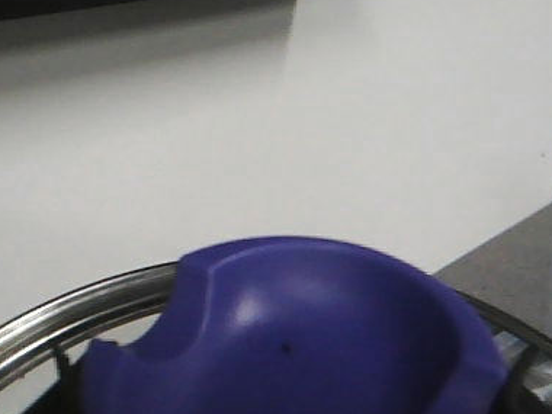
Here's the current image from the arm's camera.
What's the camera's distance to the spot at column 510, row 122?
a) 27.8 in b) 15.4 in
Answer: a
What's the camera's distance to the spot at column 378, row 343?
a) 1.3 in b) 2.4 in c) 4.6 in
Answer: c
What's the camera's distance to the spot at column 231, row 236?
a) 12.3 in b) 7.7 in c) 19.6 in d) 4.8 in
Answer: c
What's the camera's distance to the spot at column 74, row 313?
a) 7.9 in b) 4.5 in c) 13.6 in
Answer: a
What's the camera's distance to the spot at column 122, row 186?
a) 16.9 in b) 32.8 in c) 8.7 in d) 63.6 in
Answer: a
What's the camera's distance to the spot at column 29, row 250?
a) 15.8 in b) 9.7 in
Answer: a
